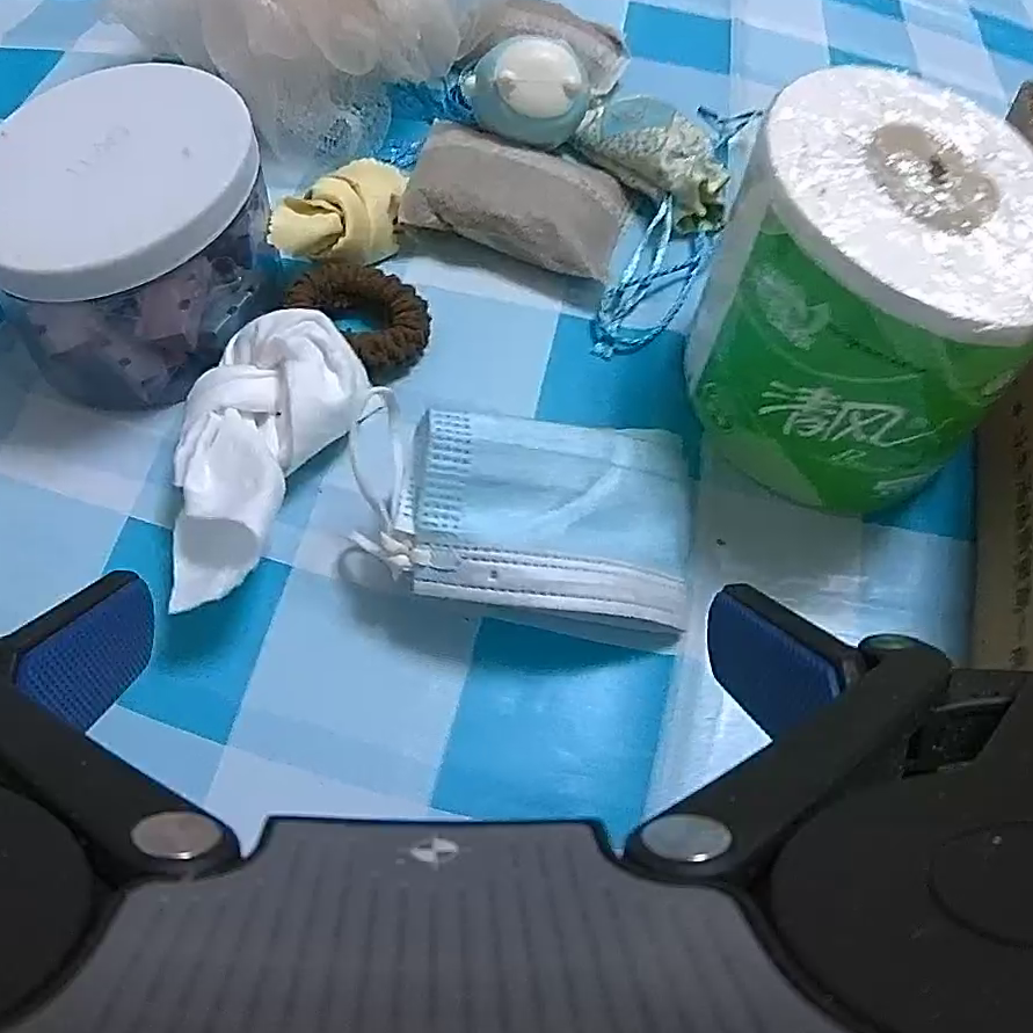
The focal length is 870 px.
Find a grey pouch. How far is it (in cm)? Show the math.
Position in the image: (531, 205)
Edge pixels: (414, 169), (620, 233)
Size in the image = sqrt((620 - 414)^2 + (233 - 169)^2) = 216 px
Physical size ≈ 8.0 cm
Distance = focal length * physical size / size in the image = 870 * 8.0 / 216 = 32.2 cm
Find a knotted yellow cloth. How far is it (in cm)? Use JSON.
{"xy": [344, 216], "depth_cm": 29.4}
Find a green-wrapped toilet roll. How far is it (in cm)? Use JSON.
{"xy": [899, 257], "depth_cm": 18.1}
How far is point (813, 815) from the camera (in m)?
0.060
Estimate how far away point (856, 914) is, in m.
0.045
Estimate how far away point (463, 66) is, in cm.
36.7
